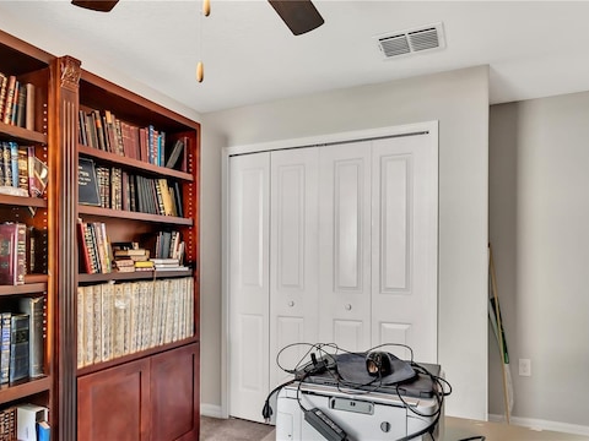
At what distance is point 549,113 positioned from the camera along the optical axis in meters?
2.80

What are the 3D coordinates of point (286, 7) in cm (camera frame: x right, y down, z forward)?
(-3, -74, 147)

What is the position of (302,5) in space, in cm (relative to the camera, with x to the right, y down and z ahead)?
(3, -75, 145)

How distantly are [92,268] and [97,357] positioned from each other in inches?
16.8

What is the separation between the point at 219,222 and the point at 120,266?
100cm

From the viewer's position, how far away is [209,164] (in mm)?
3249

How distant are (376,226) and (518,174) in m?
1.13

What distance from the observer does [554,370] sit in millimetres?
2701

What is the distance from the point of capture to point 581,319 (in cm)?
266

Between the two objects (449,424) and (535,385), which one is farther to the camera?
(535,385)

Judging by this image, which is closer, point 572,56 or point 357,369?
point 357,369

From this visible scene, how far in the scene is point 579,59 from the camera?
225cm

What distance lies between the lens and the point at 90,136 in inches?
86.3

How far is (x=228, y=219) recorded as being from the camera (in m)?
3.16

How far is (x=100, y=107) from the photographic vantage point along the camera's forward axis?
2.45 m

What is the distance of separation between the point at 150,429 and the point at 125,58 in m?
2.04

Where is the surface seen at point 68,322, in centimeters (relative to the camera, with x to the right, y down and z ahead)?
(-99, 45, 189)

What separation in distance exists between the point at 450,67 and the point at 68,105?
2.02 m

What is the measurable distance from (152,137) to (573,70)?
2536 millimetres

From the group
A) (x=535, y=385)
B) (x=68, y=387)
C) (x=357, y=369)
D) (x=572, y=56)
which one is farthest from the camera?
(x=535, y=385)

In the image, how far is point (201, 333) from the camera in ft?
10.4

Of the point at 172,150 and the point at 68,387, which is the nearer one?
the point at 68,387

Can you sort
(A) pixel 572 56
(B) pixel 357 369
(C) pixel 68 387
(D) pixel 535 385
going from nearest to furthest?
1. (B) pixel 357 369
2. (C) pixel 68 387
3. (A) pixel 572 56
4. (D) pixel 535 385
